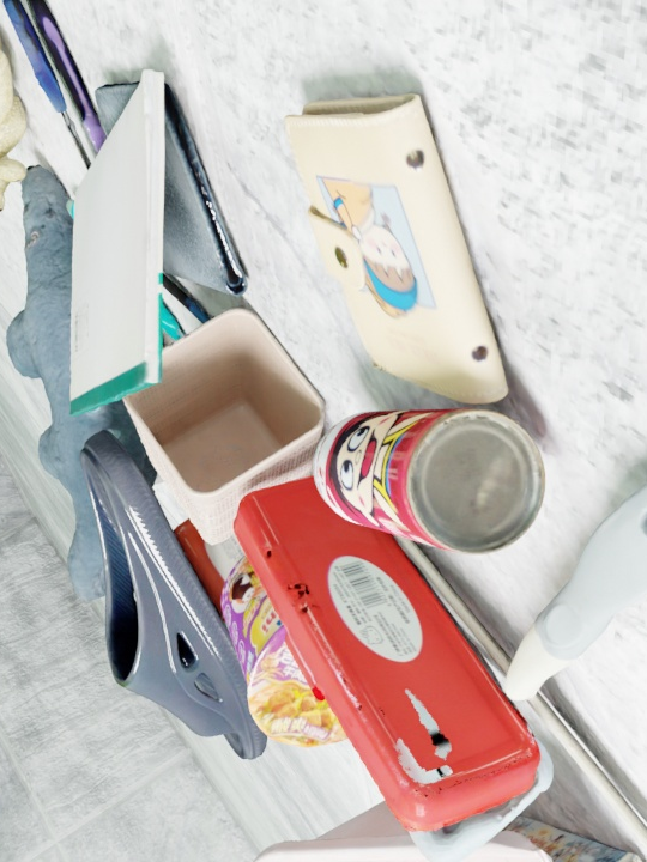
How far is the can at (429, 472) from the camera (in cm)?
45.6
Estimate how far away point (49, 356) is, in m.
0.81
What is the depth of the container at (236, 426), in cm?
64.8
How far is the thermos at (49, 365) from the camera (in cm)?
96.9
